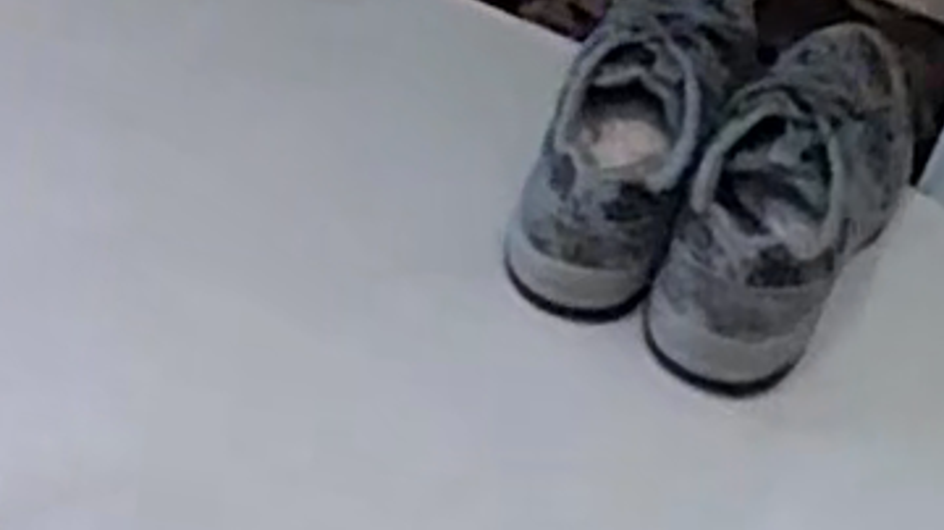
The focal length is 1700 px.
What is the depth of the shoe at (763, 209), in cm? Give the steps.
Edges: (877, 28), (689, 384)
Physical span across the view ≈ 23.4 cm
Apparent span = √((877 − 689)² + (384 − 28)²) = 403 px
Depth = focal length × physical span ÷ apparent span = 1700 × 23.4 ÷ 403 = 98.7 cm
